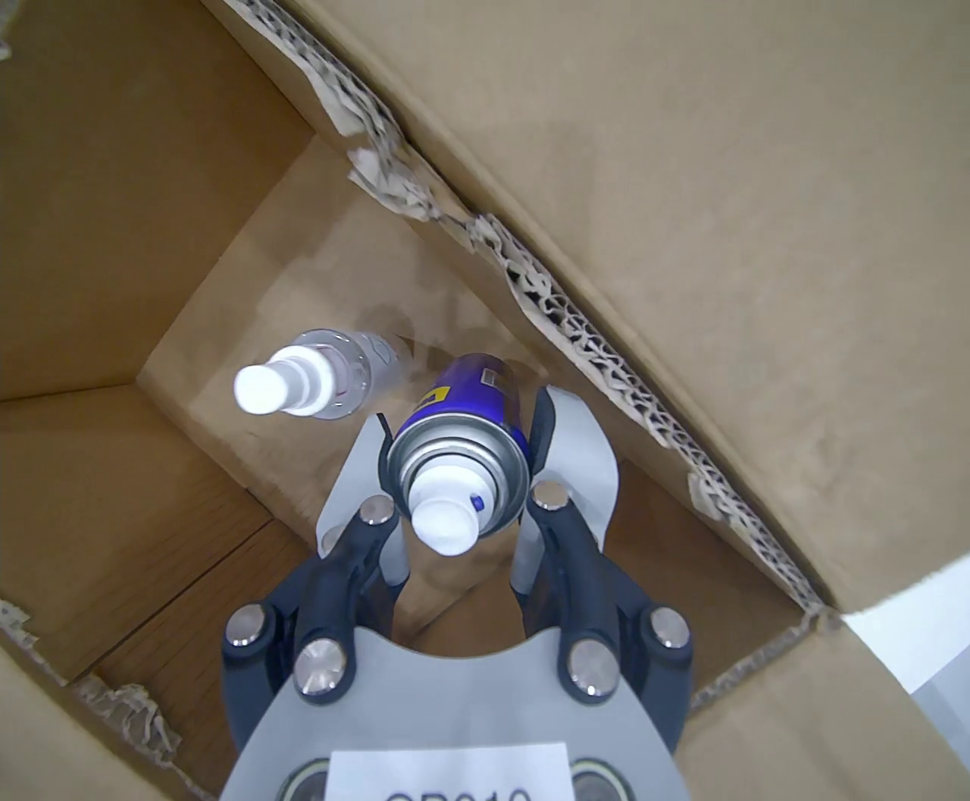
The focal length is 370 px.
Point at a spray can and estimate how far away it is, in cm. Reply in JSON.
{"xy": [459, 454], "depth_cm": 9.4}
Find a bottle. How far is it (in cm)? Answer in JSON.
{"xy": [328, 371], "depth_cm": 13.5}
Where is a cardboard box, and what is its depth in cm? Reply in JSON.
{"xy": [722, 196], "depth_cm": 6.9}
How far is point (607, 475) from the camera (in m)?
0.100
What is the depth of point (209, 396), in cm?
25.5
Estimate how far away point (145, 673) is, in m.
0.157
